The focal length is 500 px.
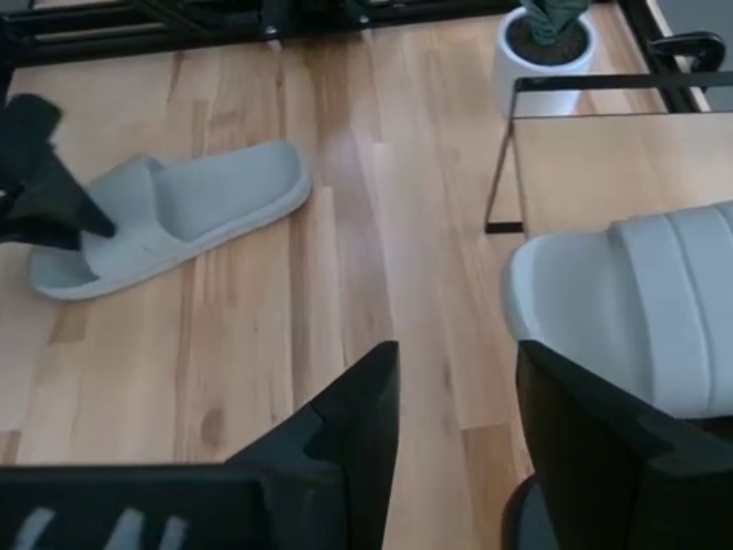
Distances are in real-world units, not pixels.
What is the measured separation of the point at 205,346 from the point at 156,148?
0.782 ft

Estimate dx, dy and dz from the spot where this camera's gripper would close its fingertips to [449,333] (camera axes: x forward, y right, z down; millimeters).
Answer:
(319, 51, 32)

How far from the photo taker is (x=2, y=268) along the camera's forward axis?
50.3cm

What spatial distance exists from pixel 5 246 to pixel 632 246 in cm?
55.6

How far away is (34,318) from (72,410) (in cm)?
10.1

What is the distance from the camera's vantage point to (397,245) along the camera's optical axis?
1.544ft

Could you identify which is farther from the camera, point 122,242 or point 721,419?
point 122,242

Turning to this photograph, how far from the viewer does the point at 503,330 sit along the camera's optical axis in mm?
423

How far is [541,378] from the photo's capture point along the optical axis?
0.085 meters

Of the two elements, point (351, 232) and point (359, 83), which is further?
point (359, 83)

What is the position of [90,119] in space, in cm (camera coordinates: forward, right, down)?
(58.0, -30.4, -17.2)

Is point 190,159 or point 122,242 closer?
point 122,242

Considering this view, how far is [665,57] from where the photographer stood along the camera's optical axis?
0.514 metres

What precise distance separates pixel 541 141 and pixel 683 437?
29.1 cm

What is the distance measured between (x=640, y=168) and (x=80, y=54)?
0.634 metres

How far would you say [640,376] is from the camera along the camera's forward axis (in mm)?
215

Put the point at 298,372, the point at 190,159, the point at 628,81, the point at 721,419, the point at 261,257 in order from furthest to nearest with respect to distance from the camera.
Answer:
the point at 190,159 > the point at 261,257 > the point at 298,372 > the point at 628,81 > the point at 721,419

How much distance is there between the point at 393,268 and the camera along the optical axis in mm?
461

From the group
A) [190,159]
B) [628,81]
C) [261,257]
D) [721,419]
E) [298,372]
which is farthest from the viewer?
[190,159]

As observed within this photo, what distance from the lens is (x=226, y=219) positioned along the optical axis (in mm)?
472

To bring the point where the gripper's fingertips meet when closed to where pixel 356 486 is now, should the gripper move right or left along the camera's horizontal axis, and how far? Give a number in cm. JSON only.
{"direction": "left", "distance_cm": 2.3}

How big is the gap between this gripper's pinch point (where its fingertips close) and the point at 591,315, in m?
0.157

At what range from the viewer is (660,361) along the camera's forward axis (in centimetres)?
20.6

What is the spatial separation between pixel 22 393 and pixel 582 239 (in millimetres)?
464

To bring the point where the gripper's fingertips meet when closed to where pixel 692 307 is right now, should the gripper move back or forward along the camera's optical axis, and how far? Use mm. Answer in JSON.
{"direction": "forward", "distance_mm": 98}

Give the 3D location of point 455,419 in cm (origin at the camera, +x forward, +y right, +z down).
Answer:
(39.6, 7.3, 11.7)

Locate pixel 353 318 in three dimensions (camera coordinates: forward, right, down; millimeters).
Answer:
(443, -10, 39)
